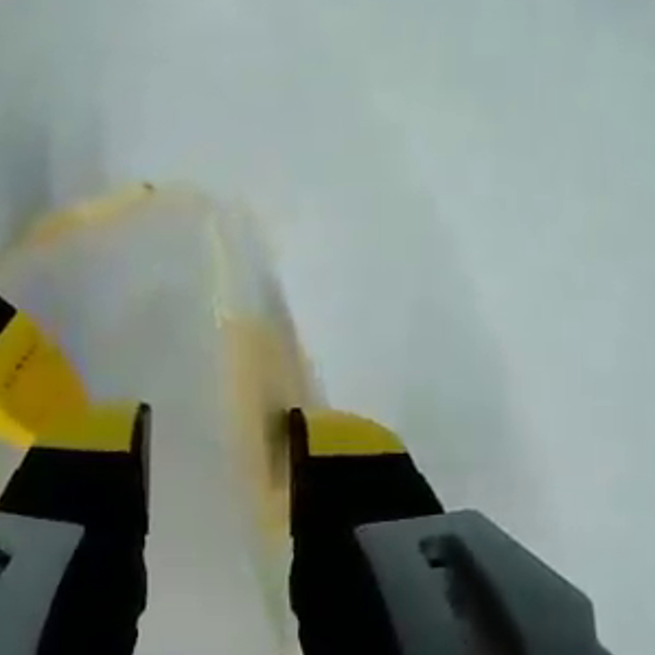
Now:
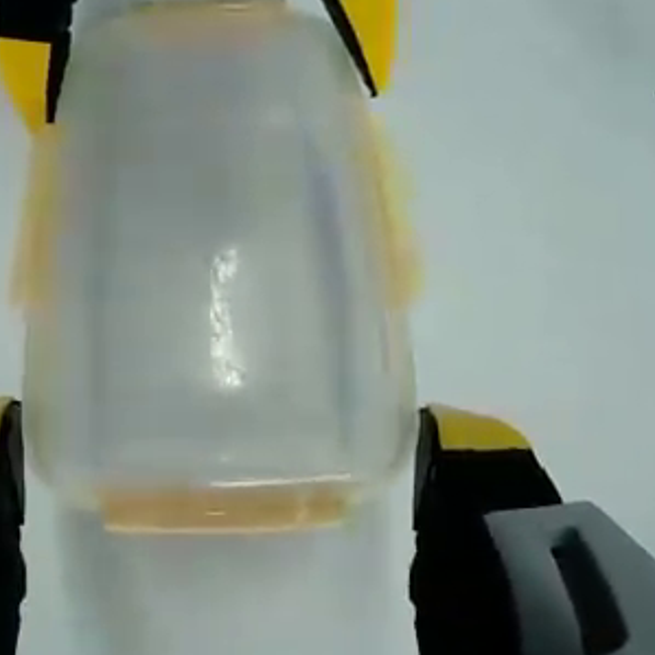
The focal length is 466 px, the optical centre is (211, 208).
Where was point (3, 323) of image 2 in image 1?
hidden
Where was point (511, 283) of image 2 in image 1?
[520, 339]
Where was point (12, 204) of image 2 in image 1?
hidden
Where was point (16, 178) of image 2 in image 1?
hidden
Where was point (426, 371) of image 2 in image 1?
hidden
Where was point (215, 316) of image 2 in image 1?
hidden
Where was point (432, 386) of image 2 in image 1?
hidden
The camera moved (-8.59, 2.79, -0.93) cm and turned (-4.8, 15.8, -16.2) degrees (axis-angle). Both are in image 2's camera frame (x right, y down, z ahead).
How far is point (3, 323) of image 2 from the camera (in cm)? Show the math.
Same point in image 1: hidden, so can't triangulate
Depth by eye: about 19.2 cm
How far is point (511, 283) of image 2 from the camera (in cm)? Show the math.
Same point in image 1: (520, 339)
Lens distortion: too large to triangulate
Depth by eye: about 19.1 cm
